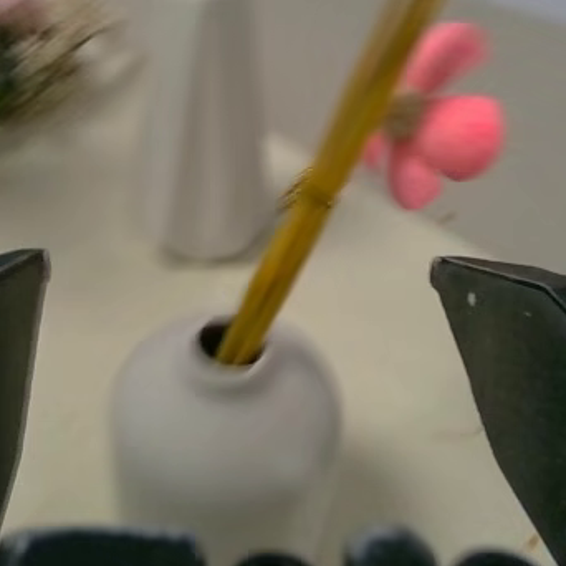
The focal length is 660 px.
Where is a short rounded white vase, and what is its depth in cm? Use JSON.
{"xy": [225, 449], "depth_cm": 16.7}
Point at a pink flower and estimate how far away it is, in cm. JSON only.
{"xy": [432, 138], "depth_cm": 15.7}
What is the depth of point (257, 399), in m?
0.17
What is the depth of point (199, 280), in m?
0.34
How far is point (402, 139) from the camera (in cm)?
16.2
